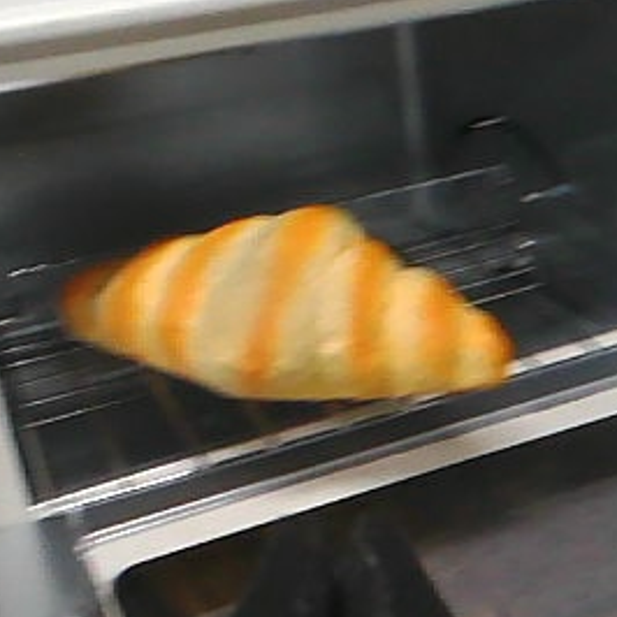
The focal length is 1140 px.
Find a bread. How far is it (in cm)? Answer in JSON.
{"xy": [291, 307], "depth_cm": 33.3}
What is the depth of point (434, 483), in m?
0.394
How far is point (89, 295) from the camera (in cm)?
38.6
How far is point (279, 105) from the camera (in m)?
0.559
